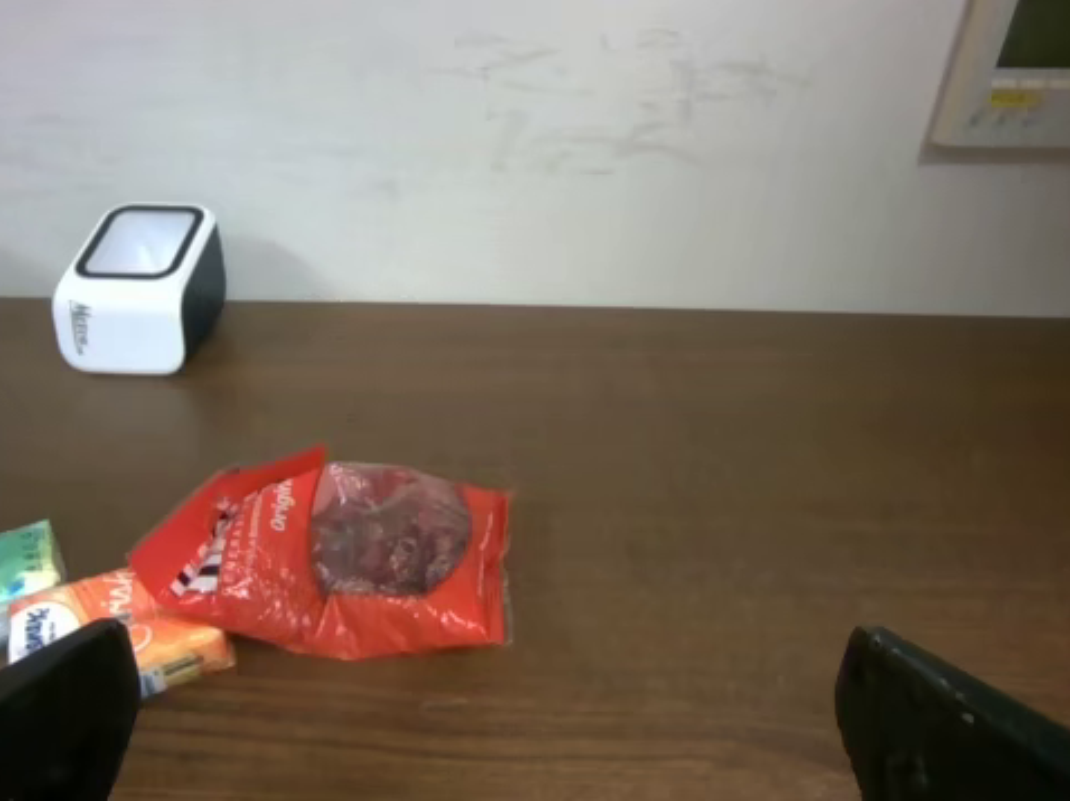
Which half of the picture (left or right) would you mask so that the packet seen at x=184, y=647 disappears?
Left.
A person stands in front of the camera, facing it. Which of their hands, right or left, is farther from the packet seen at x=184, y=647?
Left.
